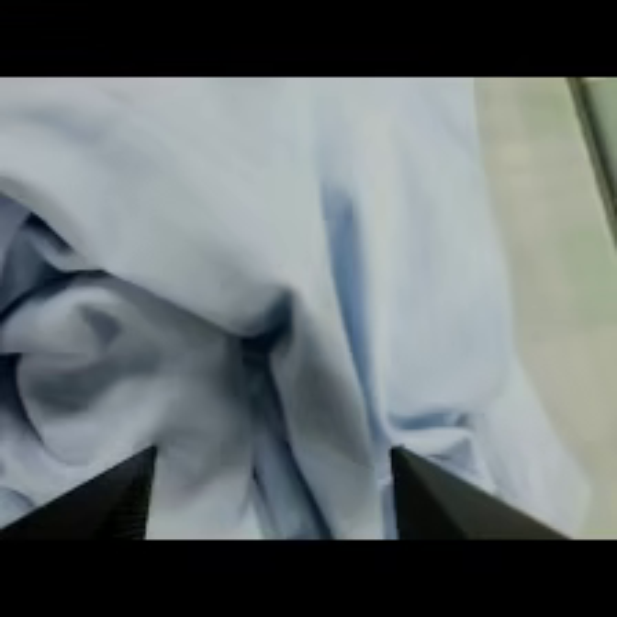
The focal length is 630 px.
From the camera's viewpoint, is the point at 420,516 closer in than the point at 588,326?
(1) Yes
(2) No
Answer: 1
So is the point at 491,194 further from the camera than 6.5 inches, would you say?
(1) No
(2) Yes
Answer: 2
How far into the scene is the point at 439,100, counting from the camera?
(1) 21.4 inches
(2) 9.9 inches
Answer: 2
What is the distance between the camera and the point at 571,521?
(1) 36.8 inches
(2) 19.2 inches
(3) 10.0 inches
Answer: 3
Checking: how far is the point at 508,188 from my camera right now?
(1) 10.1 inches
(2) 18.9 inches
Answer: 1
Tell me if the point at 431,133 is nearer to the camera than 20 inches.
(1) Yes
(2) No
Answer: 1
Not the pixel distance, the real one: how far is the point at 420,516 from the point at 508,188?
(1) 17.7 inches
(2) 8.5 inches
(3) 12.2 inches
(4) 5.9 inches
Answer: 4
